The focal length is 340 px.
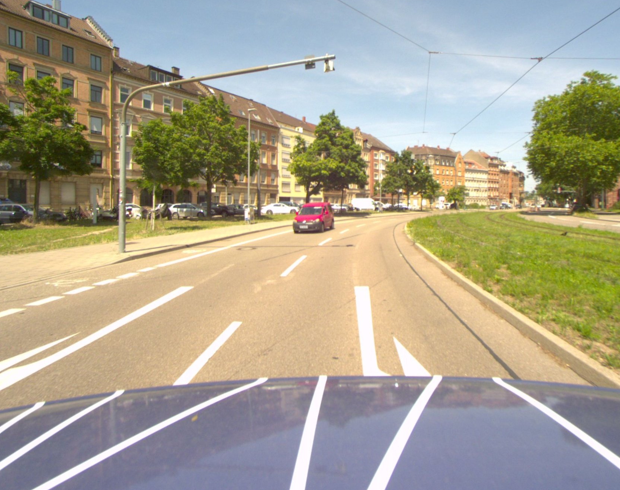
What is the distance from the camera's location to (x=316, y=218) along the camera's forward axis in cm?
1948

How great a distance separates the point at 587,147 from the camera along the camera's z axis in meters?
34.4

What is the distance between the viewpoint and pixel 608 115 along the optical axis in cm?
3608

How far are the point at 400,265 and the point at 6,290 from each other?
8871 mm

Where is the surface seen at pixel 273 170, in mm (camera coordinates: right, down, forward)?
(-6151, -12849, 57408)

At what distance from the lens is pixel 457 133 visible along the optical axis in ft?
60.8

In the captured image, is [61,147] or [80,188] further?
[80,188]

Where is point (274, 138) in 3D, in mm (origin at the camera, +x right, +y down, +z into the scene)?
(-6054, -18577, 57401)

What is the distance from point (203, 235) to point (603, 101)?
46.7 meters

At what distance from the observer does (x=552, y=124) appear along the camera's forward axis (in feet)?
125

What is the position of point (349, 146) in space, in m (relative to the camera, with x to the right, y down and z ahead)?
(4.83, -11.90, 39.48)

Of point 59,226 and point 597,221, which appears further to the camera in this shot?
point 597,221

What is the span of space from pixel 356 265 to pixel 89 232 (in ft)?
54.5

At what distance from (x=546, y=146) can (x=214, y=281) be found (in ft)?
154

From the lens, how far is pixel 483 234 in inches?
616

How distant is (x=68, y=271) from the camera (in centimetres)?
946

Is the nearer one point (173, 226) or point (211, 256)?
point (211, 256)

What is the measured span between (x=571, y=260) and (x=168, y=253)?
503 inches

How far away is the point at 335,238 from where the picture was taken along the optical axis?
1644 centimetres

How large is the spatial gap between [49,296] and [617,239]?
18.4 metres

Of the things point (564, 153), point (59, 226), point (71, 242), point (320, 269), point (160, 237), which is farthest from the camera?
point (564, 153)

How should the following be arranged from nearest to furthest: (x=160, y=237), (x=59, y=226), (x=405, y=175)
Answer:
(x=160, y=237)
(x=59, y=226)
(x=405, y=175)

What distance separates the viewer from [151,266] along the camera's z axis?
1015 cm
